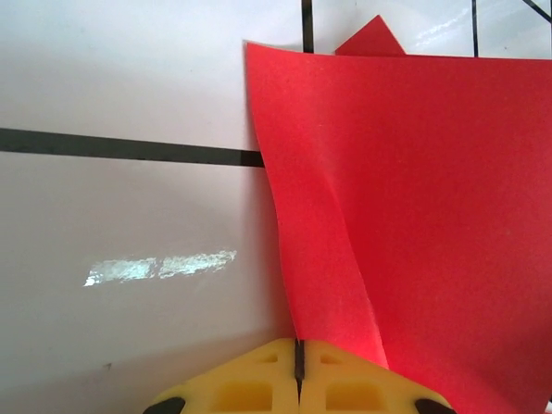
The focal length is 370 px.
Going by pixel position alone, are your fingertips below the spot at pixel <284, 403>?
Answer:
No.
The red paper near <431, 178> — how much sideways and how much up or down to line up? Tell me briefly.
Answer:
You'd go 3 cm to the right and 4 cm up.
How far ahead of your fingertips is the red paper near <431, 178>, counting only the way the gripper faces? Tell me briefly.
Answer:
Something like 2 cm.
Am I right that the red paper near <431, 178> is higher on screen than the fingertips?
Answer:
Yes.
